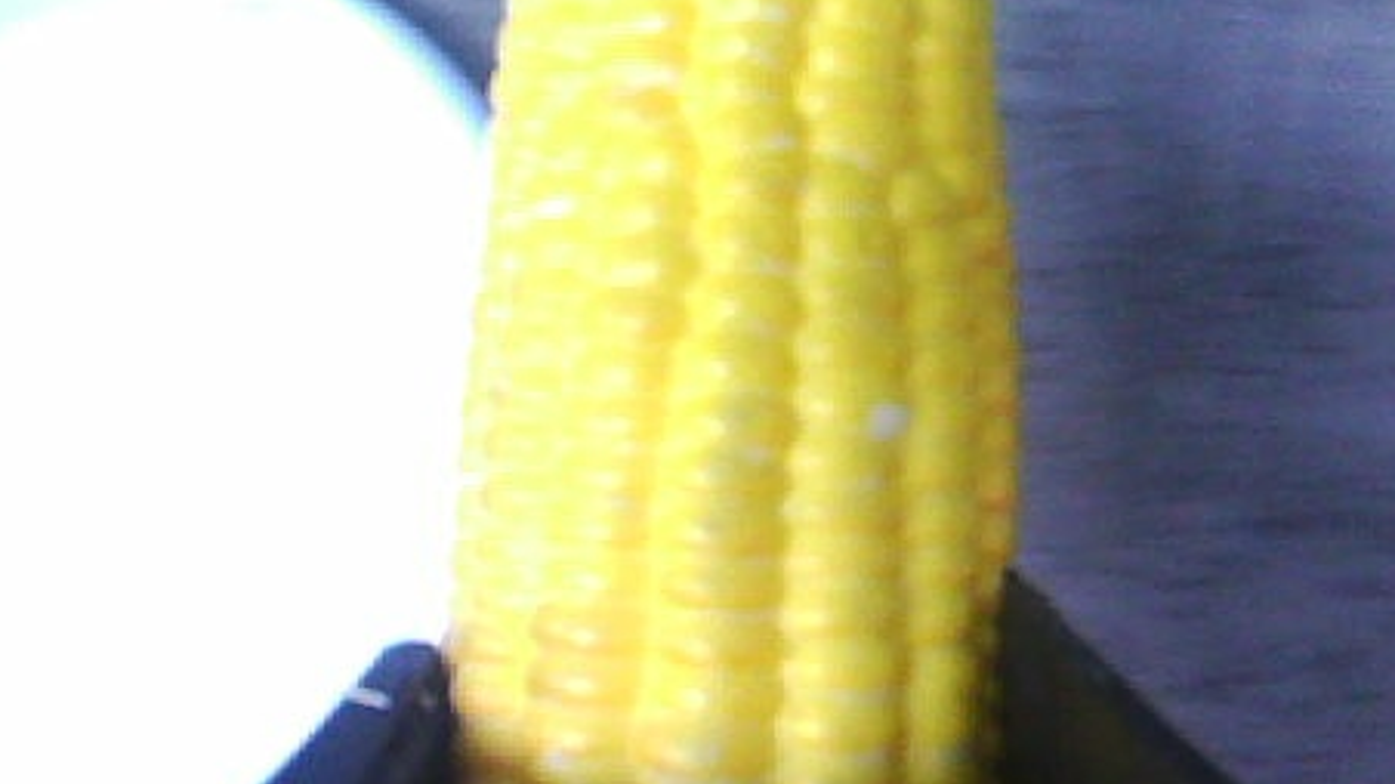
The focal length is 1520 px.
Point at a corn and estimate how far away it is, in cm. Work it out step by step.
Position in the image: (742, 421)
Edge pixels: (474, 366), (1014, 369)
Span in pixels = sqrt((1014 - 474)^2 + (369 - 366)^2) = 540 px
Real span ≈ 4.0 cm
Distance from the camera = focal length * real span / span in pixels = 1520 * 4.0 / 540 = 11.3 cm
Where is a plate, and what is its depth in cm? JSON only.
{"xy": [103, 205], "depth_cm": 26.4}
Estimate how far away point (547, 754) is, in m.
0.098
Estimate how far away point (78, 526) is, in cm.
25.5
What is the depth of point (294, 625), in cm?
23.9
